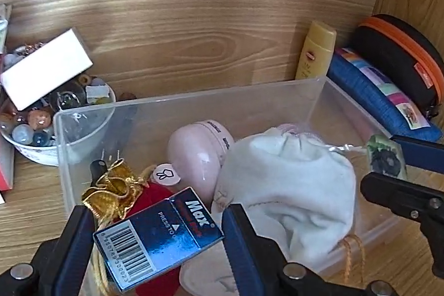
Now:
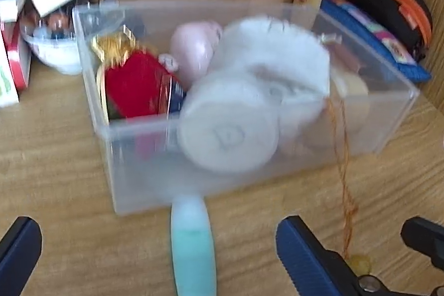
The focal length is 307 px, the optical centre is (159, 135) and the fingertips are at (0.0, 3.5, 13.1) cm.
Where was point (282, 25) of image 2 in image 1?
[299, 141]
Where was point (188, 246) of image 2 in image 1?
out of view
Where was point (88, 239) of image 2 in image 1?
out of view
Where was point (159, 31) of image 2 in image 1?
[155, 124]
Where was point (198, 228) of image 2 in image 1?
out of view
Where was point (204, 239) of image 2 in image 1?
out of view
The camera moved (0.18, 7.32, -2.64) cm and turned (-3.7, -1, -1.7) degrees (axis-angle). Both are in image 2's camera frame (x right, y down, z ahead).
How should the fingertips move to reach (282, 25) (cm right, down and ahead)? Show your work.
Same point in image 1: (299, 141)
Lens distortion: too large to triangulate
Depth by eye ~ 17.7 cm
Right of the camera ~ 7.9 cm
Down from the camera ~ -7.1 cm
From the fingertips = (right, down, depth) - fingertips = (7.9, -7.1, 17.7) - (0.0, 3.5, 13.1) = (7.9, -10.6, 4.6) cm
Between the fingers? no
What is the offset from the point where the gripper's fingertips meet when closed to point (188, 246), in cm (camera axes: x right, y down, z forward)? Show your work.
Same point in image 1: out of view, so can't triangulate
Depth by eye ~ 16.7 cm
Right of the camera ~ 1.7 cm
Down from the camera ~ 6.4 cm
From the fingertips = (right, down, depth) - fingertips = (1.7, 6.4, 16.7) - (0.0, 3.5, 13.1) = (1.7, 2.9, 3.6) cm
Between the fingers? no
